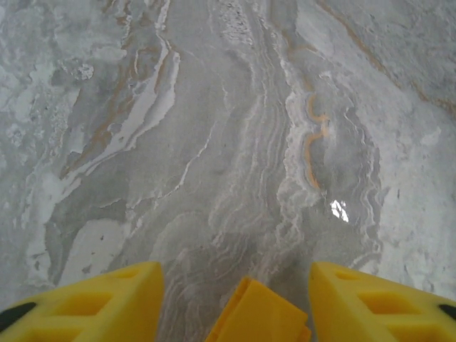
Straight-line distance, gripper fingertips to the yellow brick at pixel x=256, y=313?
0.6in
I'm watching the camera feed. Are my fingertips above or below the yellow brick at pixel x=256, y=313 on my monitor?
above
